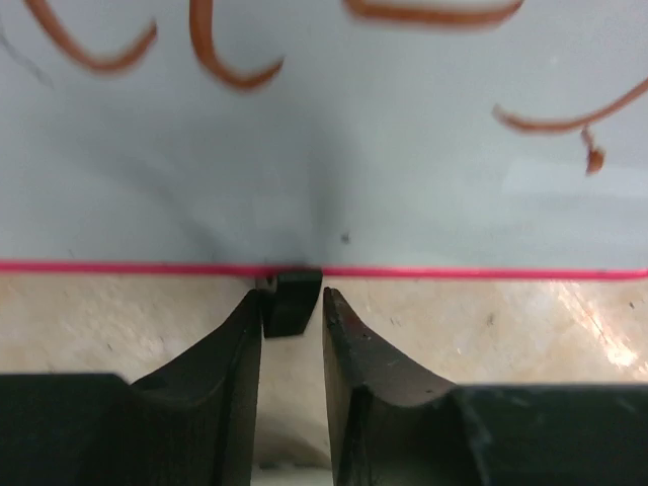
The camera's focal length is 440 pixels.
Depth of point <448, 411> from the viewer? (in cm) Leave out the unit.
4.0

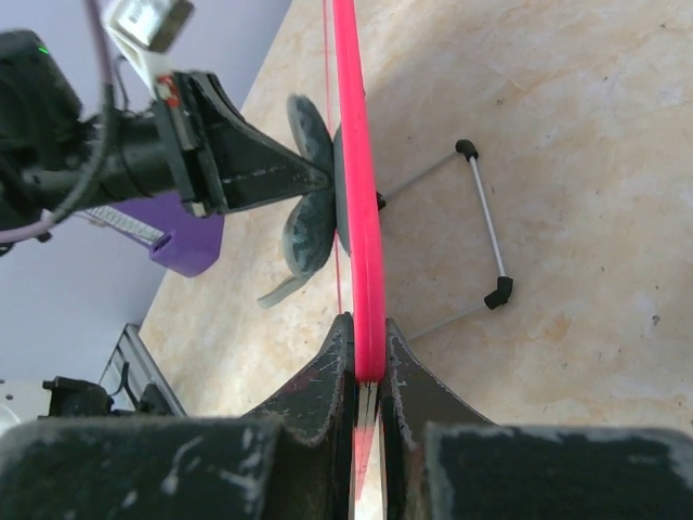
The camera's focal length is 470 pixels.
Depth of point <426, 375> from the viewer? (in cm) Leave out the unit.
9.6

